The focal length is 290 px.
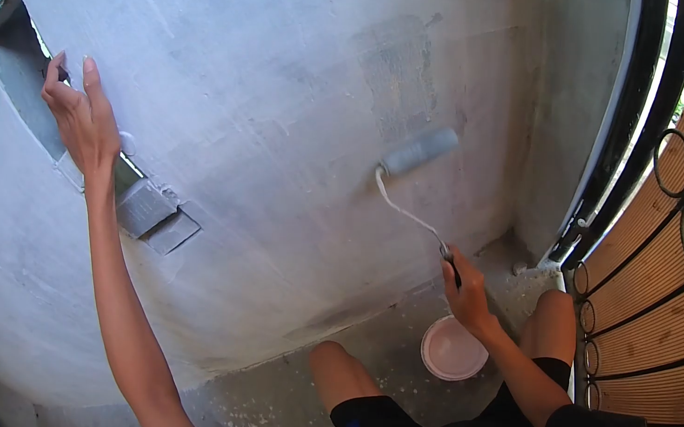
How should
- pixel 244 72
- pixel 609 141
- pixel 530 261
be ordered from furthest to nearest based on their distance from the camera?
1. pixel 530 261
2. pixel 609 141
3. pixel 244 72

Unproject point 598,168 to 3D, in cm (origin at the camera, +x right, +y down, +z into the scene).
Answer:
(50.2, -8.1, 39.2)

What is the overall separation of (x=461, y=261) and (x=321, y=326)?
1.691 ft

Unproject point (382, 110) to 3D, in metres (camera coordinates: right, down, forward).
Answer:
(0.049, -0.131, 0.346)

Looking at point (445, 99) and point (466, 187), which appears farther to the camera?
point (466, 187)

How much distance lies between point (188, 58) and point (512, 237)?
924mm

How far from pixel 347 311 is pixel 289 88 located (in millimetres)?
645

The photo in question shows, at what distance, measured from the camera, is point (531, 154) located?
509mm

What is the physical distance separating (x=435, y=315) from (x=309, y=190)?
627 mm

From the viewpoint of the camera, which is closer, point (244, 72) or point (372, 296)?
point (244, 72)

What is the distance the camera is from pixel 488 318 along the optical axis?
0.407 metres

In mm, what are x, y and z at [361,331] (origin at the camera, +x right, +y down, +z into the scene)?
(55, 370, 847)

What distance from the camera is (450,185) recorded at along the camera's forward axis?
511mm

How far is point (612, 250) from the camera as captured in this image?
1.324 ft

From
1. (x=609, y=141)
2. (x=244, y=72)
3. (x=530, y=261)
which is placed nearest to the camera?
(x=244, y=72)

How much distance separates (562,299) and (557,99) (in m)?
0.429

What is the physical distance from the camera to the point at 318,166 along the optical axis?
1.249ft

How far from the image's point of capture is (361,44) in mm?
273

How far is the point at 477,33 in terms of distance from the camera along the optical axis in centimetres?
28.9

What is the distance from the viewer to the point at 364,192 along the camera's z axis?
17.46 inches

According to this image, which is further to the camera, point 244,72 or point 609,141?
point 609,141

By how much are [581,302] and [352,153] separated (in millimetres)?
697

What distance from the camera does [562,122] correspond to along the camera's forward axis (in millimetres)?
373
